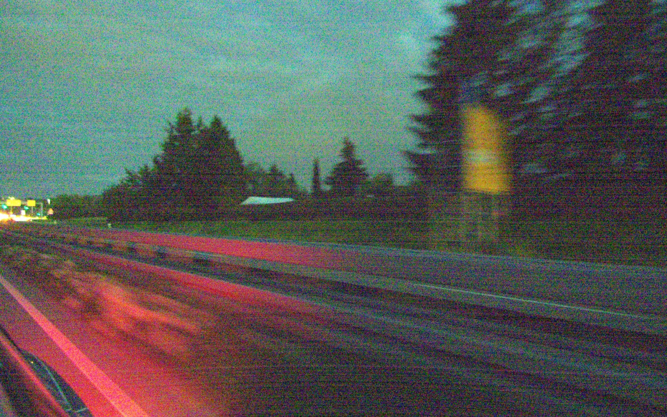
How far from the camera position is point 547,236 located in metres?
13.6

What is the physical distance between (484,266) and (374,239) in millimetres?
6645

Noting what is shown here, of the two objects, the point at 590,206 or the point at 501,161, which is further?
the point at 590,206

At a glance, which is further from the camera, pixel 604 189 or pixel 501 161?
pixel 604 189

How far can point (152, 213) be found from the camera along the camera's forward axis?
161ft

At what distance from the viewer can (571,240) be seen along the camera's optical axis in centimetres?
1302

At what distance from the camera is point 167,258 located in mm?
13316

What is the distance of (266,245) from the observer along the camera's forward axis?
2054 centimetres

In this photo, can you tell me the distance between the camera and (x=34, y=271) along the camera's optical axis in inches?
317

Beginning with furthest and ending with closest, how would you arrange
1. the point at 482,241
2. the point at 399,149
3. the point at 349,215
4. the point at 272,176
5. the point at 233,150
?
the point at 272,176
the point at 233,150
the point at 349,215
the point at 399,149
the point at 482,241

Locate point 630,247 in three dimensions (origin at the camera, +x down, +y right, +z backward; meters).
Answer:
(1.32, 10.17, -11.67)

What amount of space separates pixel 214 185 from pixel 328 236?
67.9 feet

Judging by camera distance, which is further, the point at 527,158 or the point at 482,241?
the point at 527,158

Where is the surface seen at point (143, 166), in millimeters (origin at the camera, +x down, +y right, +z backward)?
(-6507, -30012, -56436)

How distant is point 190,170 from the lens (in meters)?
37.7

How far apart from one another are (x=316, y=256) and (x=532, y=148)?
1326 cm

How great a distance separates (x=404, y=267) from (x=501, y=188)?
269 inches

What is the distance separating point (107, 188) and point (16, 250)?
5852cm

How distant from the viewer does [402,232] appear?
17879 millimetres

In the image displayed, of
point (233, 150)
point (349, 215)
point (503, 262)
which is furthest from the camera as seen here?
point (233, 150)

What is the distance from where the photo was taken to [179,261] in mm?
12372

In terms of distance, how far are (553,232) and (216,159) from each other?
32836 mm

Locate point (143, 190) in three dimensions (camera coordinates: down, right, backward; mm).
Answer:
(-2425, -28433, -53328)
